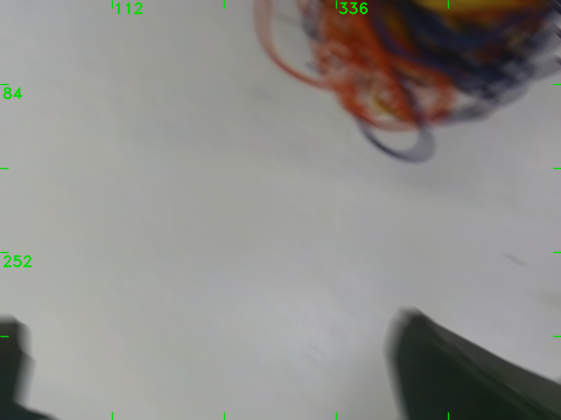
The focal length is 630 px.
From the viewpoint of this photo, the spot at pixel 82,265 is 31.5 cm away.
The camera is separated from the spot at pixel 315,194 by 26.1 cm.
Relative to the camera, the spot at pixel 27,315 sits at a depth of 34.7 cm.
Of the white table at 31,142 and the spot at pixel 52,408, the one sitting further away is the spot at pixel 52,408.
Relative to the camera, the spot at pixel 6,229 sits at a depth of 31.6 cm.
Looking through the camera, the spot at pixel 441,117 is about 23.0 cm away.
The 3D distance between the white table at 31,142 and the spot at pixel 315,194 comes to 13.3 cm.
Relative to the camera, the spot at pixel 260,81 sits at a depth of 24.3 cm.
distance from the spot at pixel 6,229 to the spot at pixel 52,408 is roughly 13.8 cm
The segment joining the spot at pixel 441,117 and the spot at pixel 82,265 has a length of 18.8 cm.
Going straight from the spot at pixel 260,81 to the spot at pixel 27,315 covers 20.4 cm.
